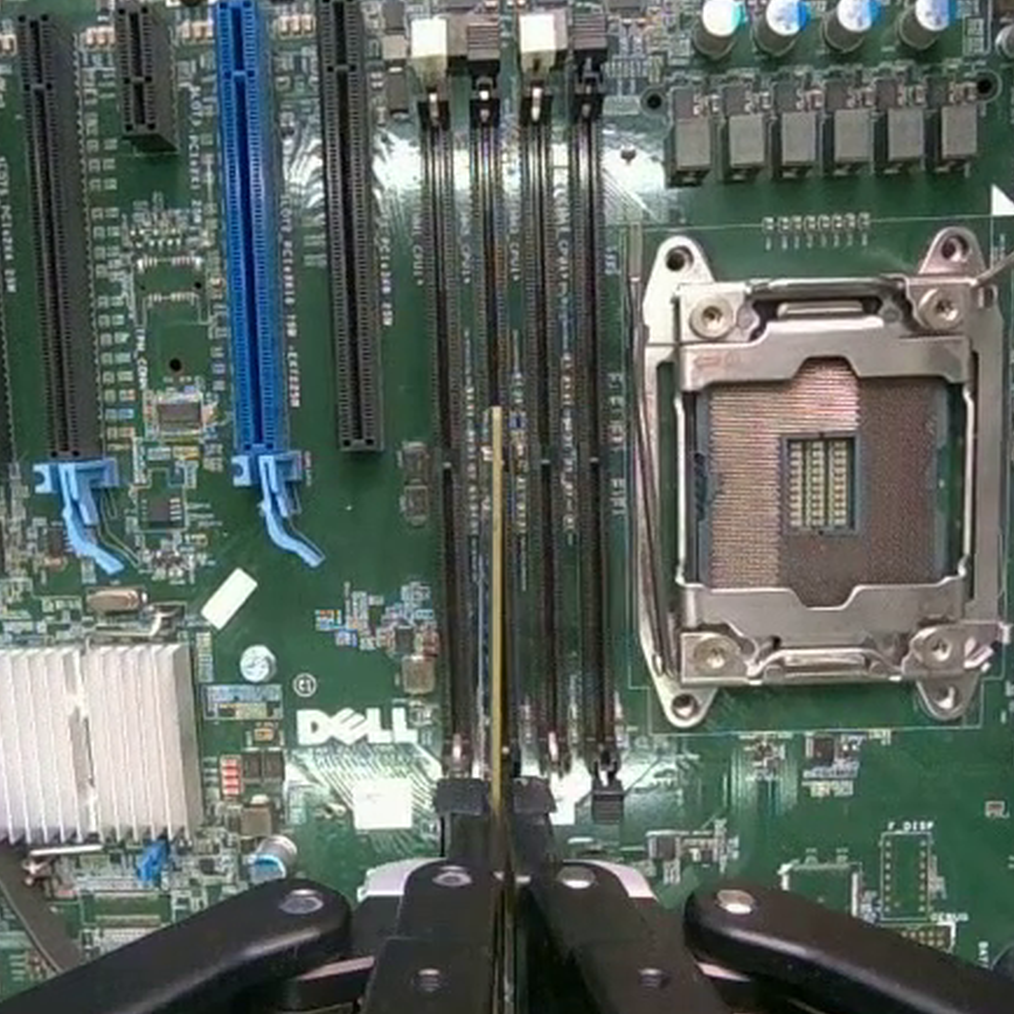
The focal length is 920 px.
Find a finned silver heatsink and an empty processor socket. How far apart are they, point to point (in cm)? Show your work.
Finned silver heatsink: pixel (82, 741), depth ≈ 19.9 cm
Empty processor socket: pixel (830, 473), depth ≈ 19.1 cm
Difference across the image ≈ 16.9 cm
Depth difference = 19.9 − 19.1 = 0.8 cm
Total distance = √(difference across the image² + depth difference²) = √(16.9² + 0.8²) = 16.9 cm
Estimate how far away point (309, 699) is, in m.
0.203
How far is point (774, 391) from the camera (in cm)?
18.9
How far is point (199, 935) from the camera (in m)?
0.093
